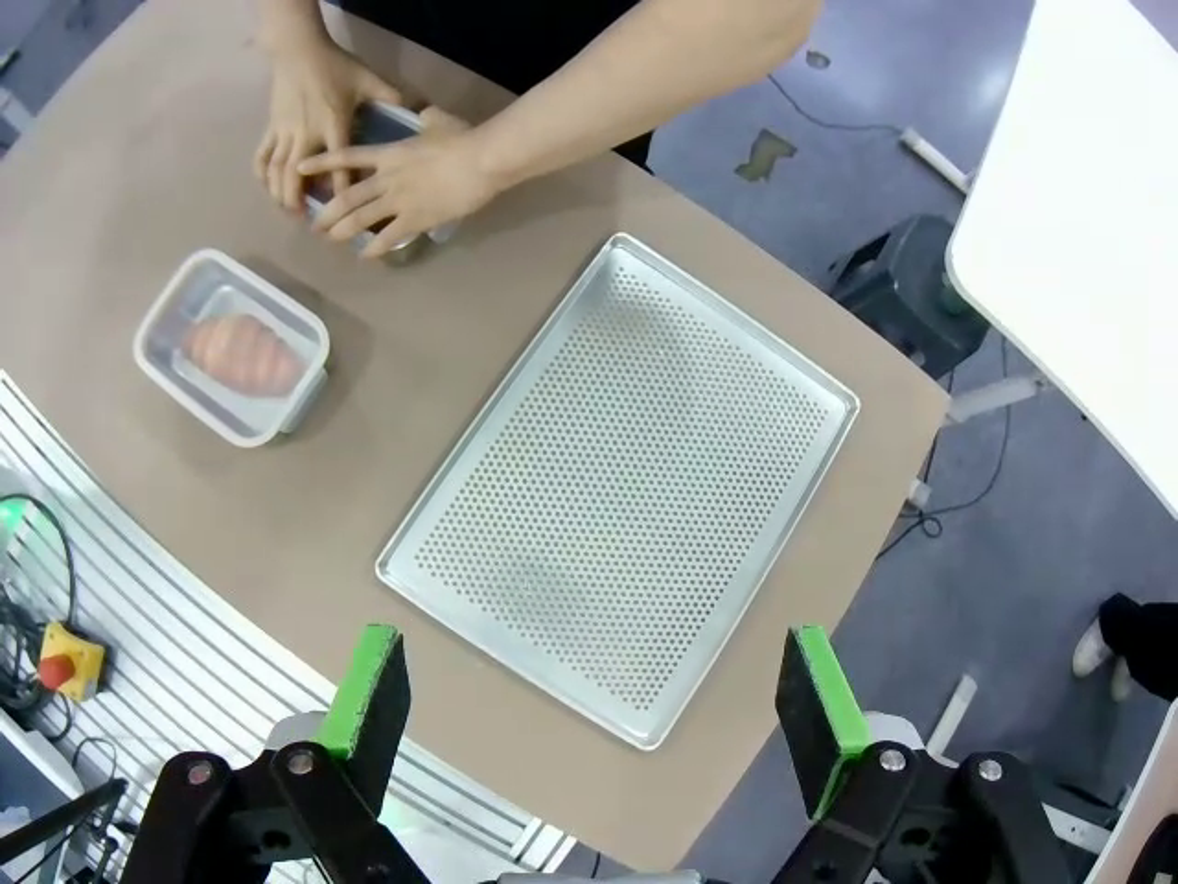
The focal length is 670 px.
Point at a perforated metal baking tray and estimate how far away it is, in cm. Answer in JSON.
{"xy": [595, 538], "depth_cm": 60.4}
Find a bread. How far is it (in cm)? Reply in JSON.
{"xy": [240, 350], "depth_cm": 55.1}
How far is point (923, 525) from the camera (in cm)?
157.6
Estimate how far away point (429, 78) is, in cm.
65.5
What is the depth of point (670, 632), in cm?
59.9
